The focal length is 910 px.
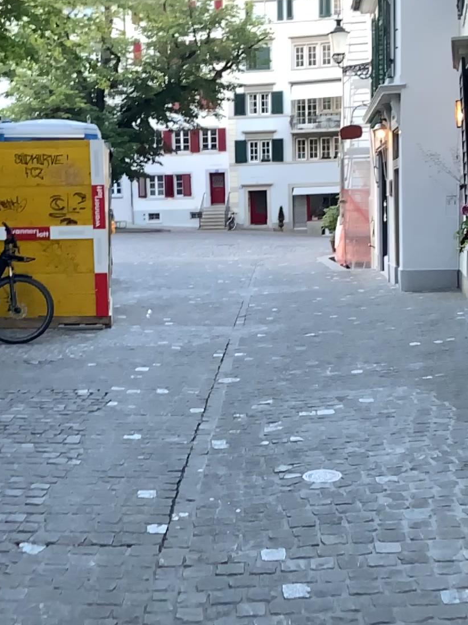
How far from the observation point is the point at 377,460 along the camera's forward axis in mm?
4478

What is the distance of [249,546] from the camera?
3.51 meters

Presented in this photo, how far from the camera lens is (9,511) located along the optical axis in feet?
12.9

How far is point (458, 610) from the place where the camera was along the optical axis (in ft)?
9.33

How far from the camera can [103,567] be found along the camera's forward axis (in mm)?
3350

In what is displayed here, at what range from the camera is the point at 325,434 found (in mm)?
5025

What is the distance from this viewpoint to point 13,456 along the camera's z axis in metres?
4.81

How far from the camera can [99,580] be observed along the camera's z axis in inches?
127
